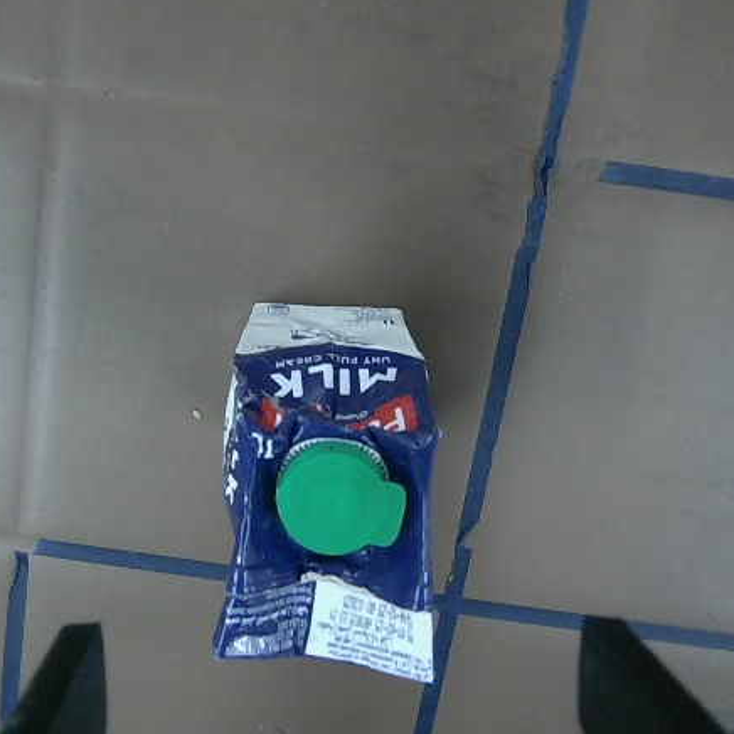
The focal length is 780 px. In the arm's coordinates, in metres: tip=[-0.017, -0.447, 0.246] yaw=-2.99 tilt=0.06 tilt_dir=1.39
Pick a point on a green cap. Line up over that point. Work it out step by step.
Green cap: at (337, 500)
Spot straight below the gripper: (328, 534)
Error right in the image ≈ 0.003 m
Error up in the image ≈ 0.011 m
Image right, in the arm's axes = (cos(yaw), sin(yaw)) = (cos(-2.99), sin(-2.99)) = (-0.989, -0.151)
Image up, in the arm's axes = (-sin(yaw), cos(yaw)) = (0.151, -0.989)
Move = error right * image right + error up * image up = 0.003 * (-0.989, -0.151) + 0.011 * (0.151, -0.989) = (-0.001, -0.011) m
Goal = tip + move = (-0.017, -0.447) + (-0.001, -0.011) = (-0.018, -0.458) m
Distance to move = sqrt((-0.001)^2 + (-0.011)^2) = 0.011 m
Lined up before the move (within 0.02 m)? 0.011 < 0.02, so yes
